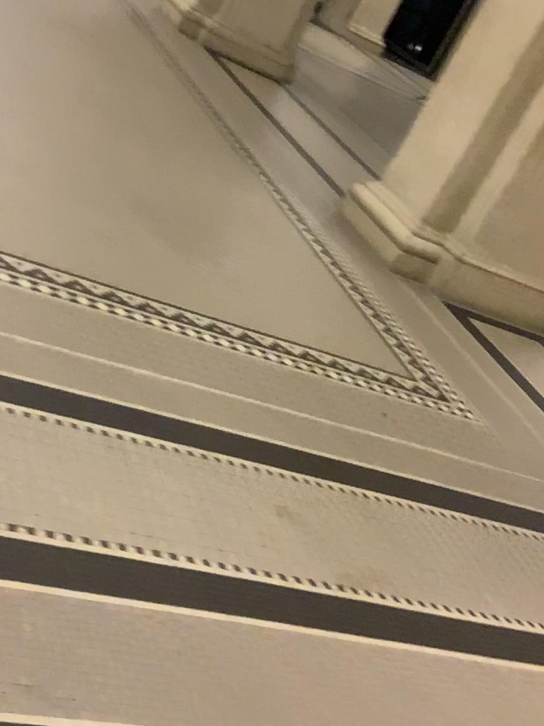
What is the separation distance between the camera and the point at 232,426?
9.50ft

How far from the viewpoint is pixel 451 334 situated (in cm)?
466

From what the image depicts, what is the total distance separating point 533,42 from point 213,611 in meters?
3.61

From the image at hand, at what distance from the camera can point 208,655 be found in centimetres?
202

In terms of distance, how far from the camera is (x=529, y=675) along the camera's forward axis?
2505mm

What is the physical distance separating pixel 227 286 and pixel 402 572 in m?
1.53

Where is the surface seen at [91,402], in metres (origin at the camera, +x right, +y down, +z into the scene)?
(-0.46, 0.10, 2.63)

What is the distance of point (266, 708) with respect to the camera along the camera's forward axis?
6.46 feet

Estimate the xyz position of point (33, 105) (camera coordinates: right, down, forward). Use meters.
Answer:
(-1.08, -1.16, 4.60)

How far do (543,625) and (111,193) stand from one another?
2336 millimetres

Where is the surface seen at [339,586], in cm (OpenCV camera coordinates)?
(16, 53, 248)

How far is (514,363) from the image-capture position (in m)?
4.76

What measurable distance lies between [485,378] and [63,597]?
274 cm

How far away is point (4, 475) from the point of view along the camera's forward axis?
2.18 meters

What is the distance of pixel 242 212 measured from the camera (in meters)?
4.74

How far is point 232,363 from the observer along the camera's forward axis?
326cm
